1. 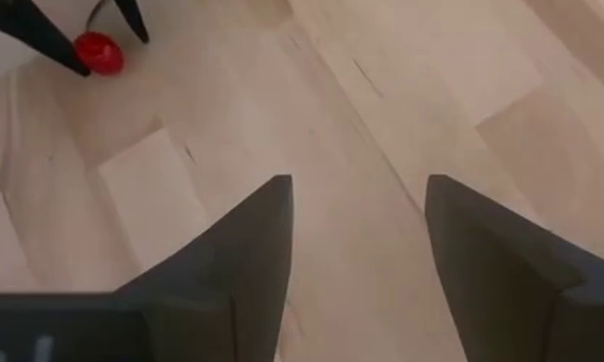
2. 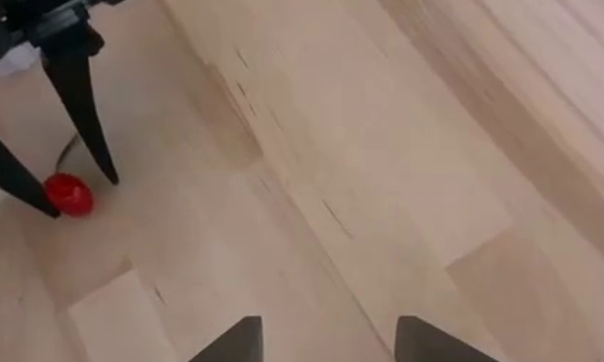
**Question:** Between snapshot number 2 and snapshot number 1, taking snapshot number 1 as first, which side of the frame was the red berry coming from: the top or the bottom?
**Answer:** The top

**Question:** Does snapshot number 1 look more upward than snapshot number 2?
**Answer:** No

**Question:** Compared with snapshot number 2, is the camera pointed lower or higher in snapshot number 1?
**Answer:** Lower

